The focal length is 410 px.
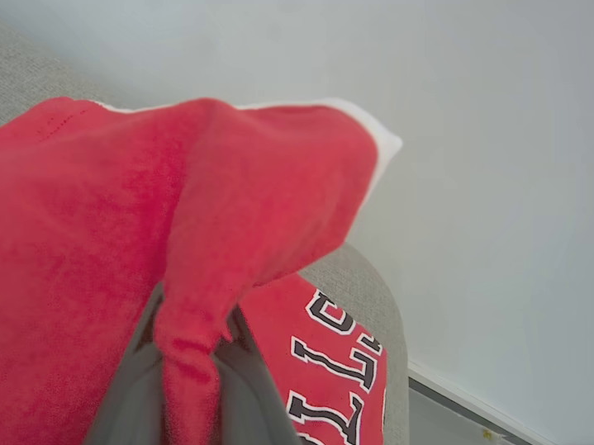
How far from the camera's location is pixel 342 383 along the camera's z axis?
0.222 metres

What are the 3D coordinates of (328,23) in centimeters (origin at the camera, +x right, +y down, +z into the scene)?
(2.1, -15.0, 34.3)

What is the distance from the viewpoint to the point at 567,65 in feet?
1.150

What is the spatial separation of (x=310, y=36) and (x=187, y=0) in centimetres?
10.2

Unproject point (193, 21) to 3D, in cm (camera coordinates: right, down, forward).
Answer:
(-8.6, -16.5, 34.7)

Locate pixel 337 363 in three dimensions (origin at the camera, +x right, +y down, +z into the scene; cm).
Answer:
(2.3, 7.9, 22.8)

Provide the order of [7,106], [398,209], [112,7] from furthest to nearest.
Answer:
[398,209]
[112,7]
[7,106]

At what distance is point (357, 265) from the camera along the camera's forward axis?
0.334 meters

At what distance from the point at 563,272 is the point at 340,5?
1.195 ft

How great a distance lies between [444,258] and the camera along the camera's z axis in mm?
503

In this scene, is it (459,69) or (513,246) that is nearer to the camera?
(459,69)

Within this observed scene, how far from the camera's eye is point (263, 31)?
350 millimetres

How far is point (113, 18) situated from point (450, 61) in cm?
27.5

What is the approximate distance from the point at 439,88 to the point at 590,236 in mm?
224

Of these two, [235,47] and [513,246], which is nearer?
[235,47]

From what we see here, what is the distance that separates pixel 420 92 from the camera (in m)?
0.375

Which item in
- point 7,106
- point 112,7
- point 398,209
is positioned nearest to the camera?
point 7,106

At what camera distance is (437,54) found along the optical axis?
0.353m

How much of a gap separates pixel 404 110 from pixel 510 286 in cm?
26.5

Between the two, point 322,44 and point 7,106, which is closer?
point 7,106

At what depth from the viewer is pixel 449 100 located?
377mm

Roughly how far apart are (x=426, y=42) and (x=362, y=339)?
231mm

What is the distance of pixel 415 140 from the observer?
0.406 metres
